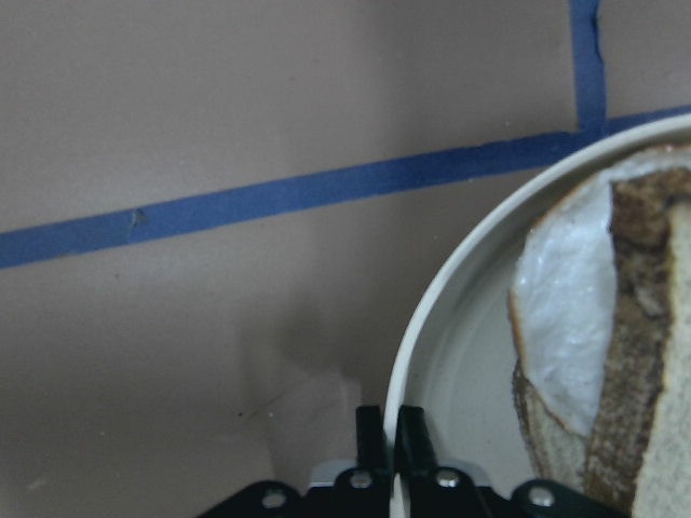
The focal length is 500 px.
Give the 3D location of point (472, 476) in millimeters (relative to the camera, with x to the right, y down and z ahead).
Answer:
(29, 51, 117)

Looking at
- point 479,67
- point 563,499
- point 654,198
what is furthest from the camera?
point 479,67

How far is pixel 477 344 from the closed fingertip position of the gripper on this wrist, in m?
0.05

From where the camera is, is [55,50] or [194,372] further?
[194,372]

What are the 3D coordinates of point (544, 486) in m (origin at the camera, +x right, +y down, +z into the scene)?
(0.042, 0.049, 0.106)

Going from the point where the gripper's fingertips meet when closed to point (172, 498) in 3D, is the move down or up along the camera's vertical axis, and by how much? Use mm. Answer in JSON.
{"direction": "down", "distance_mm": 30}

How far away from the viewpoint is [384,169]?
17.2cm

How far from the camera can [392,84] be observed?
0.17 m

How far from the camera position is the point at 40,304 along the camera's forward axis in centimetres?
16.5

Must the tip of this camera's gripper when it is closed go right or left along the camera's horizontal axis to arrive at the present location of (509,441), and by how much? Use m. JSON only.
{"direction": "right", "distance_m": 0.049}

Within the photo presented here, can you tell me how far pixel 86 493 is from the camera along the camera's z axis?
7.07 inches

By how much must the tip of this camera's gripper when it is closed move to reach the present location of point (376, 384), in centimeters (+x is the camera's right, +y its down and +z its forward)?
(-0.2, -1.1, 2.8)

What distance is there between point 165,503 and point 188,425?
32mm

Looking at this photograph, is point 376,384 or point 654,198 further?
point 376,384

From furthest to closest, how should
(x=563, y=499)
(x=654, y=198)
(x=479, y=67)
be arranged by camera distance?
(x=479, y=67) > (x=654, y=198) > (x=563, y=499)

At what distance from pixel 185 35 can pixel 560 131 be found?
0.430 feet

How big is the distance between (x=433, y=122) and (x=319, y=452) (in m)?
0.13

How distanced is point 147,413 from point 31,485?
0.158 feet

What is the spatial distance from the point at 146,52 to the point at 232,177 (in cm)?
4.6

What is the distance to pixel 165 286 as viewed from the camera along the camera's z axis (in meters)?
0.17

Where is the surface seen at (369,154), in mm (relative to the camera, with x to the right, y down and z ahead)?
(7, -35, 170)

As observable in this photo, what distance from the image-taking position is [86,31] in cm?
15.1

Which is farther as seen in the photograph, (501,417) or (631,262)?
(501,417)

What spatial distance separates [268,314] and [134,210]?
0.184 feet

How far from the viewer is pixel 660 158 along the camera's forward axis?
0.15 m

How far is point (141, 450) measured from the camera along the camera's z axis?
0.588ft

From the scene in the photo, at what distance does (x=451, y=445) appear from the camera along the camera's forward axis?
187mm
